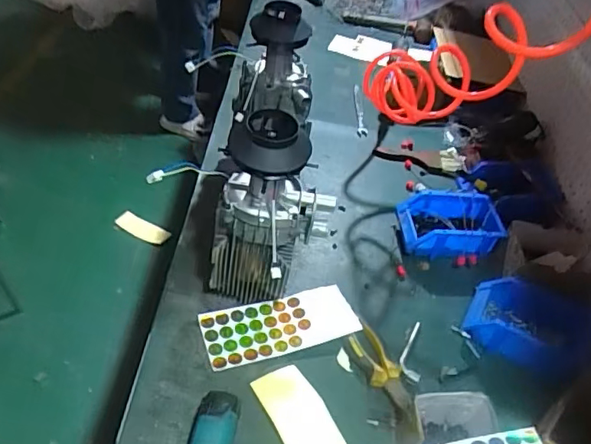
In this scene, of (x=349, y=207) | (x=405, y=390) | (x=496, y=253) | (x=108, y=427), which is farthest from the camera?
(x=108, y=427)

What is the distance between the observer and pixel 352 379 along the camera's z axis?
2.700ft

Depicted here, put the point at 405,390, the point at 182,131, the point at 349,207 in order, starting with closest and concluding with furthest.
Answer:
1. the point at 405,390
2. the point at 349,207
3. the point at 182,131

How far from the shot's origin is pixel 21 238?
1809mm

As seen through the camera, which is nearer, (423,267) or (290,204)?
(290,204)

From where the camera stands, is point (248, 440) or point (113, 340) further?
point (113, 340)

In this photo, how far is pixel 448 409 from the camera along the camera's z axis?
75.6 centimetres

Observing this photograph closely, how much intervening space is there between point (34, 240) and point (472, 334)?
1484 mm

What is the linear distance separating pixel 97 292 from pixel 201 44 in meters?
0.88

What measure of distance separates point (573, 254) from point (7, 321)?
144.9 cm

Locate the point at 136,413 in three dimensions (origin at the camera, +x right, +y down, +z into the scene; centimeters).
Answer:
(-22.0, 26.5, 74.5)

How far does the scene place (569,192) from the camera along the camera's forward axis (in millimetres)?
1103

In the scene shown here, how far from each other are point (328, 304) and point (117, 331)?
3.087 ft

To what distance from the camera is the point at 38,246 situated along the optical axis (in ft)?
5.87

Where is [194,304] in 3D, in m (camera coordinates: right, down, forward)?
(-0.164, 0.133, 0.871)

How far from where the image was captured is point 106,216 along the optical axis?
6.022 ft

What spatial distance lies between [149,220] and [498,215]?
1.18 meters

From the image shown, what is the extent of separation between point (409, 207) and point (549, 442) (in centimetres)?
49.4

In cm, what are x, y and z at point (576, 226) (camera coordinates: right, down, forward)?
(54.2, 0.8, 104.0)

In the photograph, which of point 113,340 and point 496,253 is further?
point 113,340

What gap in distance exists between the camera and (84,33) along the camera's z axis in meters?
2.36

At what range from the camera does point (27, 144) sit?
76.84 inches

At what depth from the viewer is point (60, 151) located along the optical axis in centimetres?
189.0
